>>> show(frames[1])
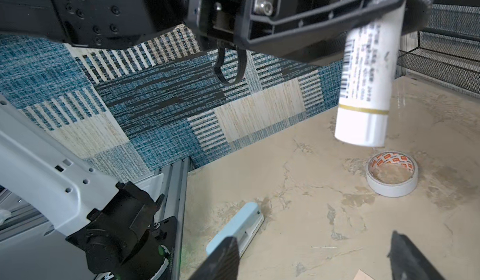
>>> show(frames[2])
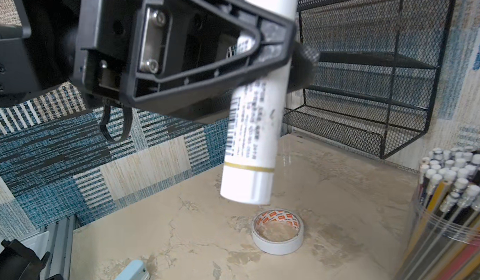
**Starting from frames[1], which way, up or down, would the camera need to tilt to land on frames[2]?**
up

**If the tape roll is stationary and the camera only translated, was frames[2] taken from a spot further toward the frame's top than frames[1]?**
yes

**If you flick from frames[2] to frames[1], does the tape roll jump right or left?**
right

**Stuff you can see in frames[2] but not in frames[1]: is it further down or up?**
up

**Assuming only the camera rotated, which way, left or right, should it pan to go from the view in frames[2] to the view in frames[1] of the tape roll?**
left

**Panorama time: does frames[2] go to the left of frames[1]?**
no

